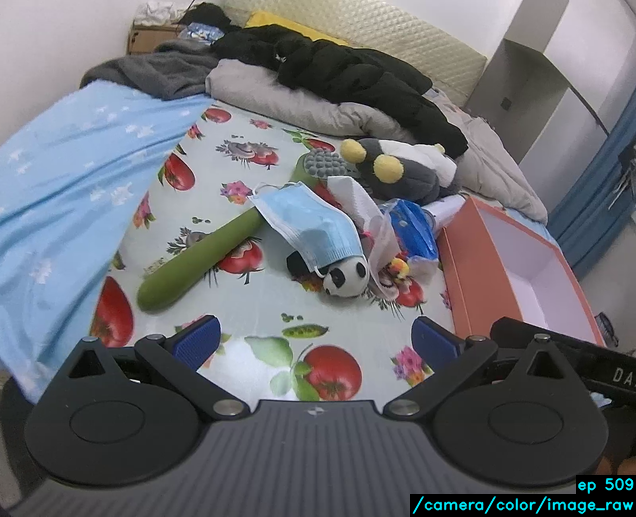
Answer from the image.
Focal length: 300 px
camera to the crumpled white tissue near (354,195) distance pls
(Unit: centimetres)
41.6 cm.
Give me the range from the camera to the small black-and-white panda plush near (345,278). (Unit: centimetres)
35.3 cm.
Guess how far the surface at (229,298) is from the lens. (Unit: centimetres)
32.8 cm.
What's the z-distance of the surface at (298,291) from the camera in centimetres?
37.1 cm.
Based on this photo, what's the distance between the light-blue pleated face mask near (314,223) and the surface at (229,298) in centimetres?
13.5 cm.
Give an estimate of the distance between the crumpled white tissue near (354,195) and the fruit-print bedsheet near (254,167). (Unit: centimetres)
20.9 cm.
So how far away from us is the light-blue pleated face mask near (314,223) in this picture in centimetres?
36.1 cm.
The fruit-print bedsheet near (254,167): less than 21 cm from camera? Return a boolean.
False
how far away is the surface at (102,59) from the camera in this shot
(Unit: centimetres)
105.0 cm.
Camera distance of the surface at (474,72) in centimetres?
165.7 cm.
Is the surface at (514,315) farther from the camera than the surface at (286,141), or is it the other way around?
The surface at (286,141).
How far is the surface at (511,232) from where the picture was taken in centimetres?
52.8 cm.
